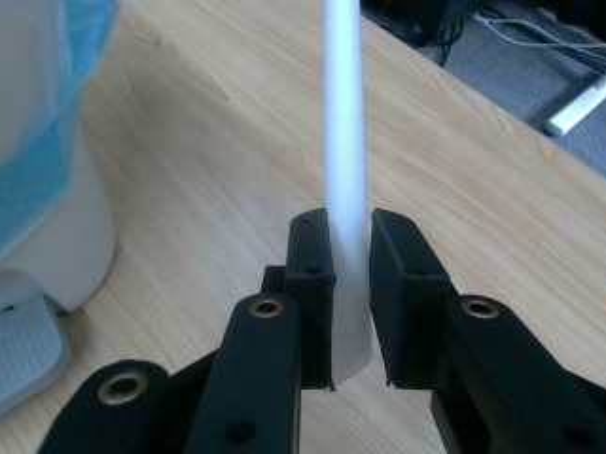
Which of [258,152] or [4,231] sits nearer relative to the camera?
[4,231]

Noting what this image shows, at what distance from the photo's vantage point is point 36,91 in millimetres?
130

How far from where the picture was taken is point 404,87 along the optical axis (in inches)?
14.68

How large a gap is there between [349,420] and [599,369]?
0.517 ft

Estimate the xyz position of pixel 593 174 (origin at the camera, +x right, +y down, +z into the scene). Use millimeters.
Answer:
(244, -44, 341)

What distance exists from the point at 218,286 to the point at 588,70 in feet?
6.158

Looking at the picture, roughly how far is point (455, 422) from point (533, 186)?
0.305m

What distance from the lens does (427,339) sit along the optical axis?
0.255 ft

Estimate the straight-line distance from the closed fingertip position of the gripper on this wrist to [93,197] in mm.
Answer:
146

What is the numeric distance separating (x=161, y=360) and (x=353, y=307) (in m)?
0.149

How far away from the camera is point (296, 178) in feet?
0.964

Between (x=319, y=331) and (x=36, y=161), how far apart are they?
0.120 meters

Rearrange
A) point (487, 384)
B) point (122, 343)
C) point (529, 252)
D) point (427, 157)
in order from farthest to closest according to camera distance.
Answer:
point (427, 157) → point (529, 252) → point (122, 343) → point (487, 384)

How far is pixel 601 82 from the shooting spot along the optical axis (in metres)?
1.423

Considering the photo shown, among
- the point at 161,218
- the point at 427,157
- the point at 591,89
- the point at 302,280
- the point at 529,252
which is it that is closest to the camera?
the point at 302,280

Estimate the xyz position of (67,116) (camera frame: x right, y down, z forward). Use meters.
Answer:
(-0.084, -0.040, 0.147)

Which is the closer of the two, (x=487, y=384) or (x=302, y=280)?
(x=487, y=384)

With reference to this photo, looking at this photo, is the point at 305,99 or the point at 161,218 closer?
the point at 161,218

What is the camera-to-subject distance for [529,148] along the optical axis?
13.72 inches

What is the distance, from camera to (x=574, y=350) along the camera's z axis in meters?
0.247

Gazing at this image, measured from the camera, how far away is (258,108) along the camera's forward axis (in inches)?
12.99

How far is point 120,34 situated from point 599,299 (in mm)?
428

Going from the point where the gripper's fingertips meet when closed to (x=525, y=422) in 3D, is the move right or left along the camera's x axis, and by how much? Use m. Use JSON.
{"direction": "right", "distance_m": 0.016}

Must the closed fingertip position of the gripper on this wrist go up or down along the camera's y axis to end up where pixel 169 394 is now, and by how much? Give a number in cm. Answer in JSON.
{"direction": "down", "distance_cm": 1.8}

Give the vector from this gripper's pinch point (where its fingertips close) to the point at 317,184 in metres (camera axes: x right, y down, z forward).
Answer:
(0.000, -0.037, 0.181)

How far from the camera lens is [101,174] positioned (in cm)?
27.3

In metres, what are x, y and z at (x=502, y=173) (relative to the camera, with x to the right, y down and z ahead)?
(0.160, -0.043, 0.327)
